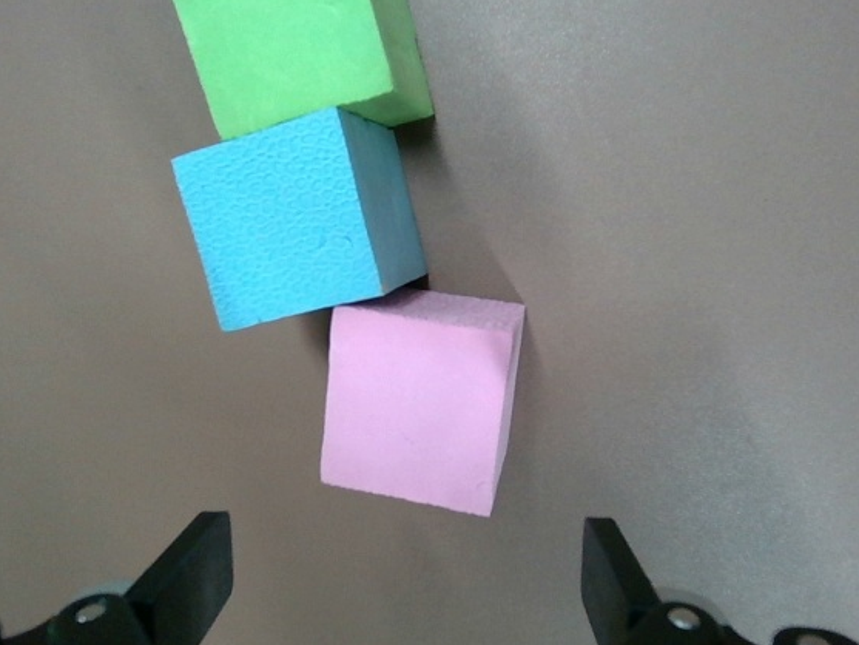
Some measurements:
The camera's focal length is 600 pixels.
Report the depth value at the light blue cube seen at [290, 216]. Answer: 188 millimeters
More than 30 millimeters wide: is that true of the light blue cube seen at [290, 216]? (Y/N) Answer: Y
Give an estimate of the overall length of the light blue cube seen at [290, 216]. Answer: 81 millimeters
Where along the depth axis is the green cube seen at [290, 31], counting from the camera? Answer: 178 millimeters
